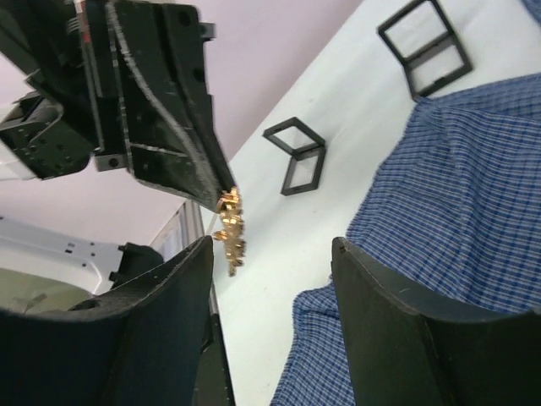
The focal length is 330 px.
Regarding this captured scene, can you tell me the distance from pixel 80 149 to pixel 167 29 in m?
0.153

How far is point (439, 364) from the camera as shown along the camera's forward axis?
5.7cm

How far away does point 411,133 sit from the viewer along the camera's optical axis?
1.268ft

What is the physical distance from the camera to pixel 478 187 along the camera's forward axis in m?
0.273

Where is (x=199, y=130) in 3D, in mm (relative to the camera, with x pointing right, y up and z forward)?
(-40, 40, 177)

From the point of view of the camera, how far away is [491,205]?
0.268 m

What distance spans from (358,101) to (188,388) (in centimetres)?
47.5

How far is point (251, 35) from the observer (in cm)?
65.3

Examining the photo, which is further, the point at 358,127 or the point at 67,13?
the point at 358,127

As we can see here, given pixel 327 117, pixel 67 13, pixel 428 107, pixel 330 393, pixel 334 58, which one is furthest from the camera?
pixel 334 58

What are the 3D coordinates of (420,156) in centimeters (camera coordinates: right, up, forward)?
(16.0, 5.4, 36.0)

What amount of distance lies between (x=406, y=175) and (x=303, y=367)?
0.767ft

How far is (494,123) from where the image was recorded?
0.296 metres

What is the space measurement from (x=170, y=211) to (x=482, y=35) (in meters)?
0.709

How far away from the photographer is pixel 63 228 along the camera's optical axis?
30.31 inches

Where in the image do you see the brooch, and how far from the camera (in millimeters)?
(231, 232), 152 millimeters

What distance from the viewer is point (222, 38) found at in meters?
0.641

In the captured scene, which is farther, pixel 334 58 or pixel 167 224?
pixel 167 224

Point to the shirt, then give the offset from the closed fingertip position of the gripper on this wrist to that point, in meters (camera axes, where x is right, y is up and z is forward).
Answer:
[456, 187], offset (0.169, 0.033, 0.154)
